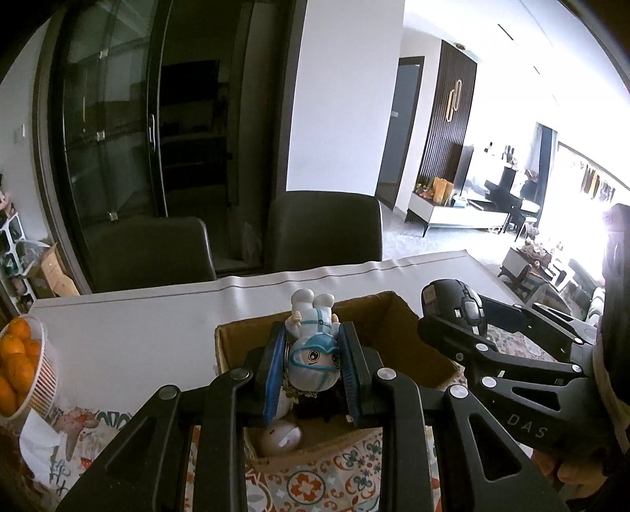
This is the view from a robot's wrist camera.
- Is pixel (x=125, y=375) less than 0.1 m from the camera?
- No.
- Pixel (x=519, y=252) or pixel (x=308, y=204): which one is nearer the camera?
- Pixel (x=308, y=204).
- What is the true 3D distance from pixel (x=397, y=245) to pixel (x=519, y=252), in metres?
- 1.27 m.
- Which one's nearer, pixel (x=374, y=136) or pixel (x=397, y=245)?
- Pixel (x=374, y=136).
